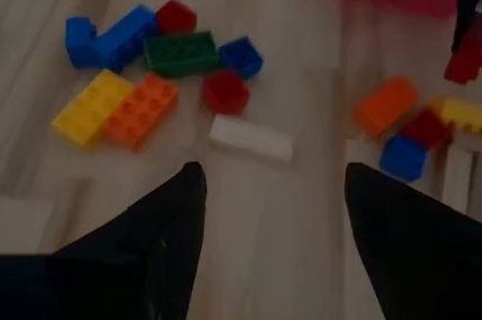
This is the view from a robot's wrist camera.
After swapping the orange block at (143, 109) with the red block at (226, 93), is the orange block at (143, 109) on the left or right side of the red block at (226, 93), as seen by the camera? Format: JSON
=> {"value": "right"}
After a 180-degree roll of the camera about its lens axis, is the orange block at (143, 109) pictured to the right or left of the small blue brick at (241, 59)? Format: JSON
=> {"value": "right"}
